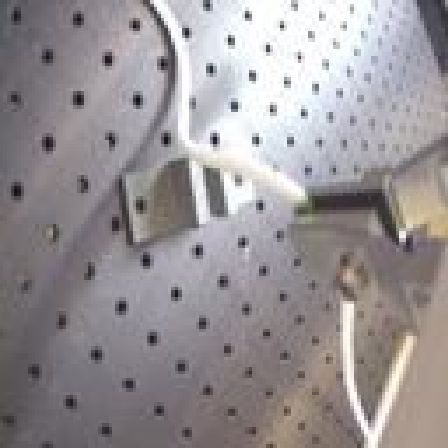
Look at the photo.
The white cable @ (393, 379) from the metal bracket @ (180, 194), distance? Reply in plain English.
About 0.310 m.
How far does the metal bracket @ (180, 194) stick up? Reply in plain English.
Its top is 0.030 m up.
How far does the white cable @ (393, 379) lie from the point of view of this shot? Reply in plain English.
Roughly 0.375 m from the viewpoint.
